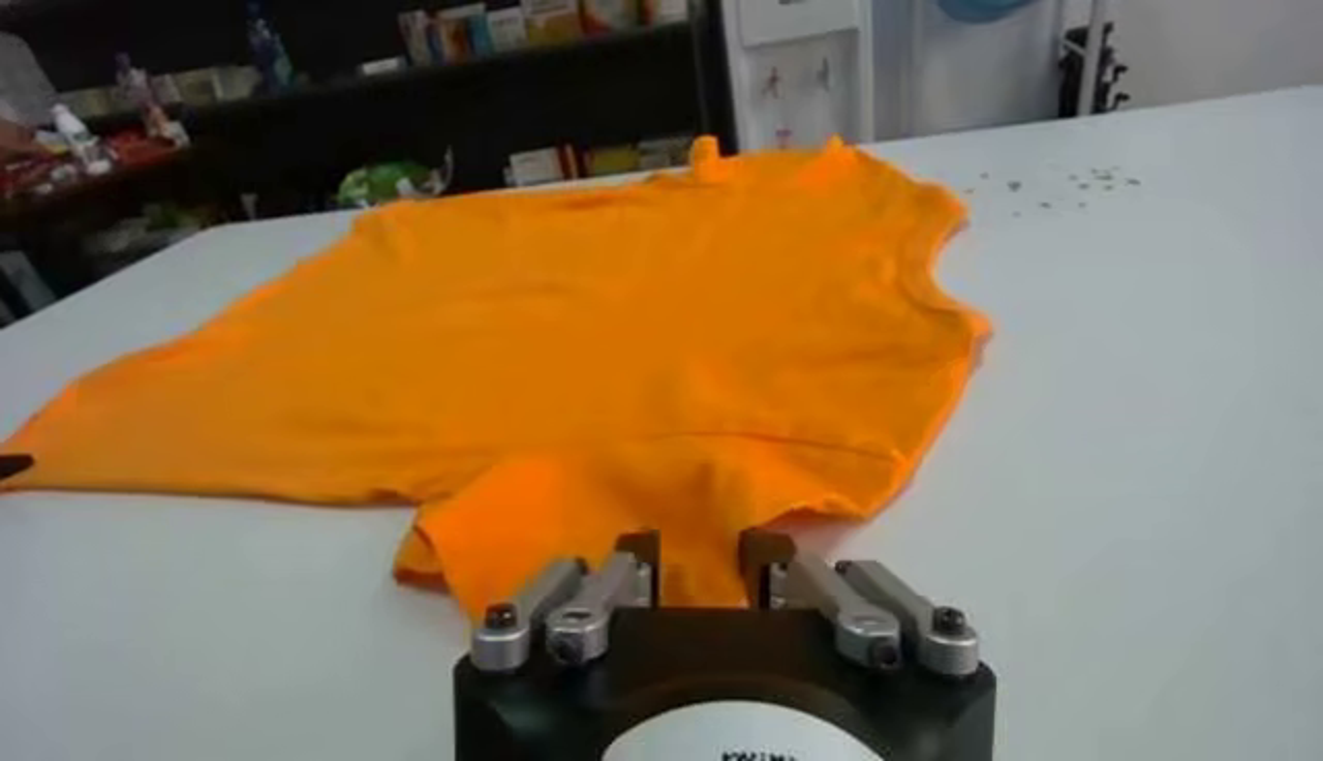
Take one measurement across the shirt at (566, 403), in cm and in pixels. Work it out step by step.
Real size ~ 42.8 cm
Edge pixels: (149, 491), (982, 316)
Size in the image = sqrt((982 - 149)**2 + (491 - 316)**2) = 851 px
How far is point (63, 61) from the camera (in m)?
2.133
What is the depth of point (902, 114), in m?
1.776
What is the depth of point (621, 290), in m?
0.450
